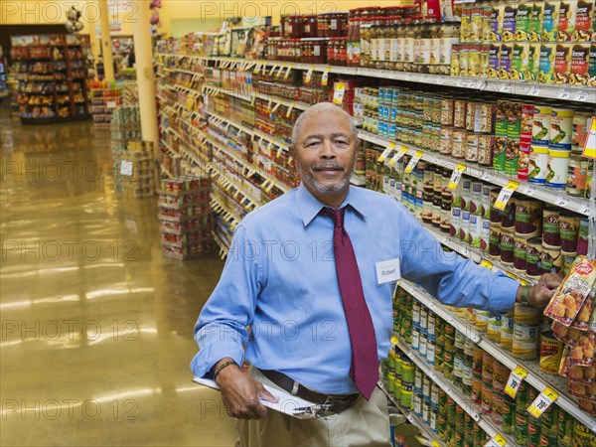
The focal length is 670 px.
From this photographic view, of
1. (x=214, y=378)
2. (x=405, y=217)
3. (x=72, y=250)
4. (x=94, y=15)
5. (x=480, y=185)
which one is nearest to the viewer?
(x=214, y=378)

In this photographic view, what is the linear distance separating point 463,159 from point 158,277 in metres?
4.69

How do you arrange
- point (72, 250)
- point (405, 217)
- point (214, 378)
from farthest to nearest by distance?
1. point (72, 250)
2. point (405, 217)
3. point (214, 378)

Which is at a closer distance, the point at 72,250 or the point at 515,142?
the point at 515,142

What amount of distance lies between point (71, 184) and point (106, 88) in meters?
7.16

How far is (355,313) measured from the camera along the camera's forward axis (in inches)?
87.3

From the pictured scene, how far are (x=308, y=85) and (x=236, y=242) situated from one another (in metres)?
3.06

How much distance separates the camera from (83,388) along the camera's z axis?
15.8ft

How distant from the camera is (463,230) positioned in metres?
3.13

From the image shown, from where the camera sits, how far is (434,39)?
313 centimetres

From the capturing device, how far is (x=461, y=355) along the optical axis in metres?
3.26

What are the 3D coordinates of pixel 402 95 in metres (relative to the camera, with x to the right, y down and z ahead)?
(0.56, -0.68, 3.60)

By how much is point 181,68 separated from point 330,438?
9.68 meters

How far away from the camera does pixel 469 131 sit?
298 cm

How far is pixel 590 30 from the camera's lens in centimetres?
220

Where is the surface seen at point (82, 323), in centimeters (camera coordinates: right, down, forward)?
(-191, 89, 599)

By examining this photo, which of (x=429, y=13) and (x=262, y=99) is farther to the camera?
(x=262, y=99)

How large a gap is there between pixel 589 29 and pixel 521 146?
1.79ft

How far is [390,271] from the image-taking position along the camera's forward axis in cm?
232

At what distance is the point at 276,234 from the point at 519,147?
1.09 metres

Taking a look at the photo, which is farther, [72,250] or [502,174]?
[72,250]

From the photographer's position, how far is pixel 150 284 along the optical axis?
689 cm

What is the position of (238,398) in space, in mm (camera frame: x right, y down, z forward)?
(-170, 505, 1938)
